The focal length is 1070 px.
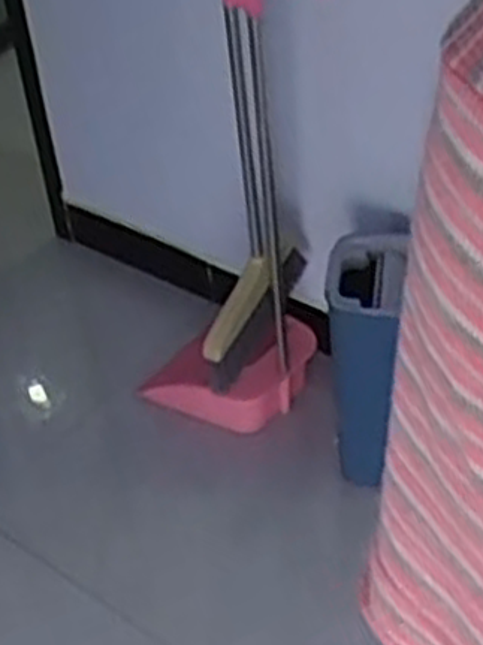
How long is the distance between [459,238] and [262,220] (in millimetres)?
1326

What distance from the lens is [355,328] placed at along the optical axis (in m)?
1.424

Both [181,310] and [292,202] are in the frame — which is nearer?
[292,202]

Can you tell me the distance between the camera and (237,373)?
1581mm

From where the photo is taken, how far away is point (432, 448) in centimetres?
27.8

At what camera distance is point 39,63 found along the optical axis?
181.0 centimetres

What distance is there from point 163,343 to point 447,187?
1.658 m

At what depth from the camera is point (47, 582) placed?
1589mm

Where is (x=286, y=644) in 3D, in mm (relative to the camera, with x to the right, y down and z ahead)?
(61, 432, 1484)

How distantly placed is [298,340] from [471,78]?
1509mm

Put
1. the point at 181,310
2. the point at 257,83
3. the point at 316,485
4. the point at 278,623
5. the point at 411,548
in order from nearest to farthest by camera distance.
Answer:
the point at 411,548, the point at 257,83, the point at 278,623, the point at 316,485, the point at 181,310

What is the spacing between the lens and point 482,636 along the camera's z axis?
283mm

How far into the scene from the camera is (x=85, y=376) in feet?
6.014

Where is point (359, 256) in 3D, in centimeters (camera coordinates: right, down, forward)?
(16.3, -9.1, 147.1)

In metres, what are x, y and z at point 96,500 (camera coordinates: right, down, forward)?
(-0.223, 0.273, 1.679)

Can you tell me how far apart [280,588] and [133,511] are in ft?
0.861

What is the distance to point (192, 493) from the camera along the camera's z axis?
5.524 feet

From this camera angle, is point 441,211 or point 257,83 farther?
point 257,83

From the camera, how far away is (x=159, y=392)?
5.831ft

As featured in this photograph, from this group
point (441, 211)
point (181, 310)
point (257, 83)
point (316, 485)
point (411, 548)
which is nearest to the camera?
point (441, 211)

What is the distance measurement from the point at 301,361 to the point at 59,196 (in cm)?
60.7

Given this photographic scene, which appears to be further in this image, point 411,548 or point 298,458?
point 298,458

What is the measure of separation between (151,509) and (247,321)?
1.090 feet
